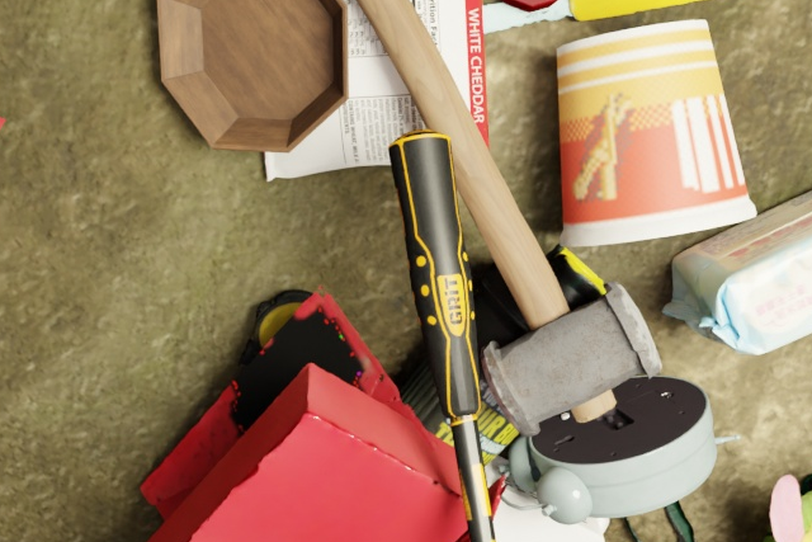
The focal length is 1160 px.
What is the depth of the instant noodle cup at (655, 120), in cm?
73.3
